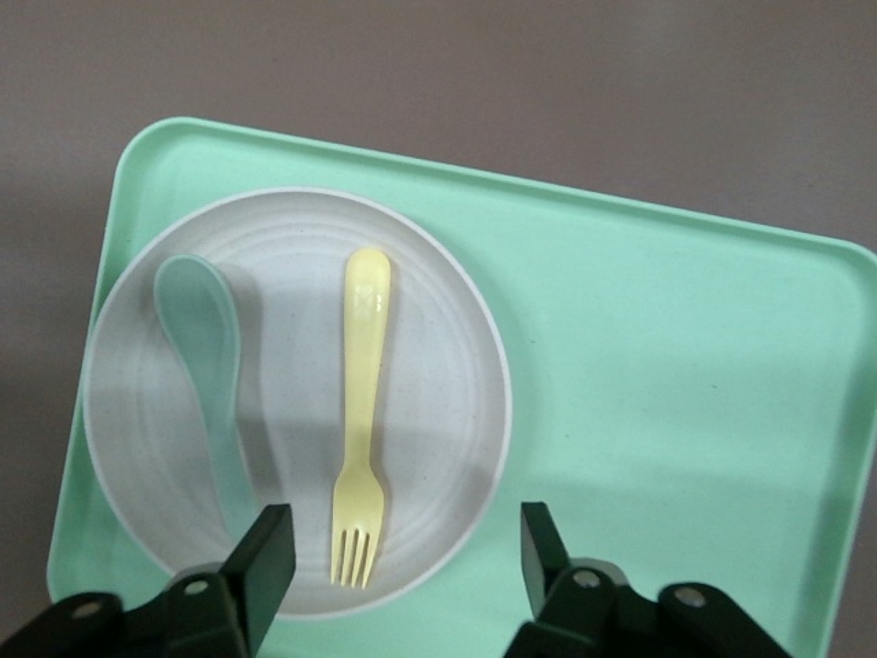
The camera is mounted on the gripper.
Q1. Does hugging the right side of the frame give less or more clearance from the tray at pixel (692, 352) than hugging the left side?
[A] more
[B] less
A1. B

Q2. To spot the smooth plate at pixel (281, 243) near the end of an edge-to-edge sweep of the photo, should the sweep begin at the left or right edge?
[A] left
[B] right
A2. B

